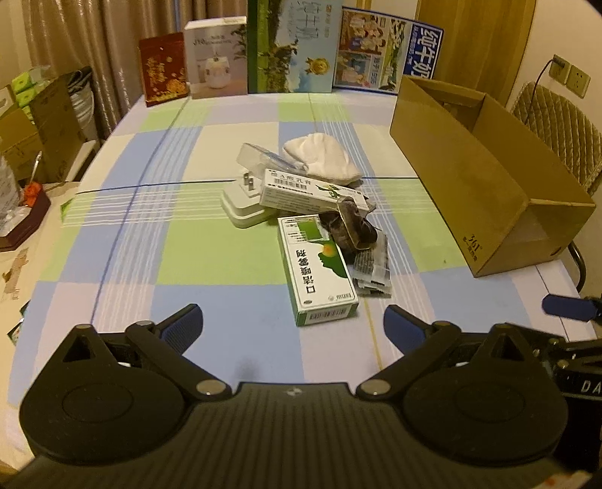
Q: Please work out how wide the green-and-white cardboard medicine box seen at (320,286) is. Measure in inches. A rough figure will do.
A: 2
Q: Camera-to-green-and-white cardboard medicine box seen at (320,286) range, in inches? A rough figure will do.
A: 10
